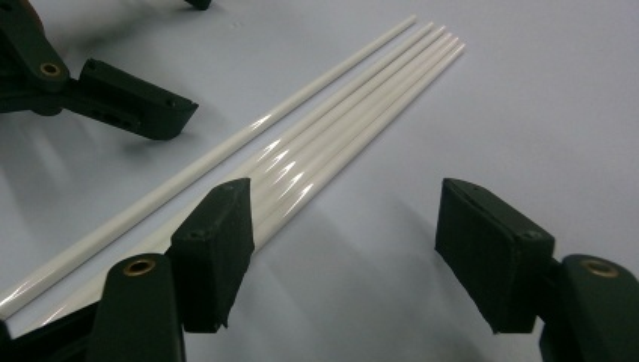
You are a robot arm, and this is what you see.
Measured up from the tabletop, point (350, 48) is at 0.0 centimeters.
